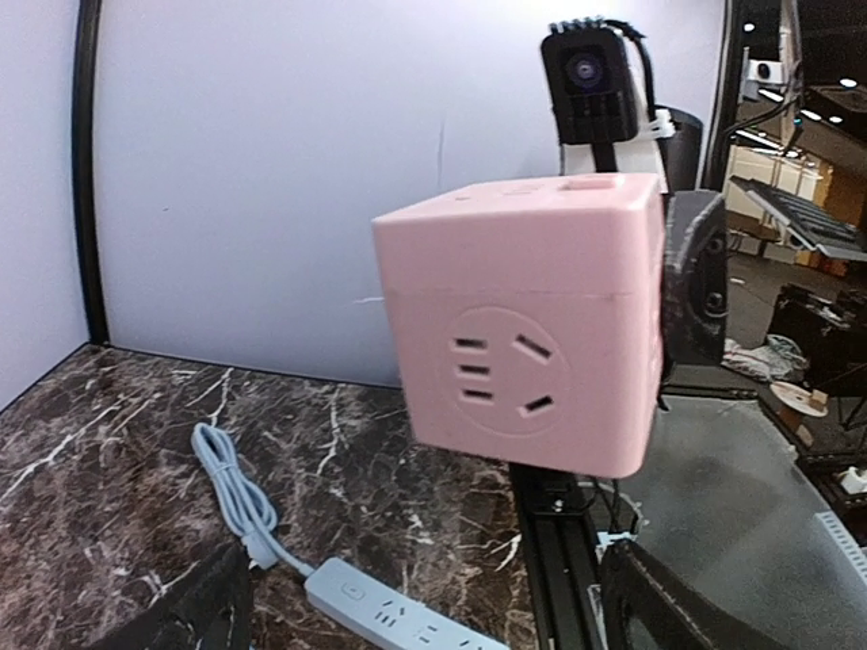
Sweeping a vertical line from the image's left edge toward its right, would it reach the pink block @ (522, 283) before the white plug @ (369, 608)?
No
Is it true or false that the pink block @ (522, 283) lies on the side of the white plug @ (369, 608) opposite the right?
False
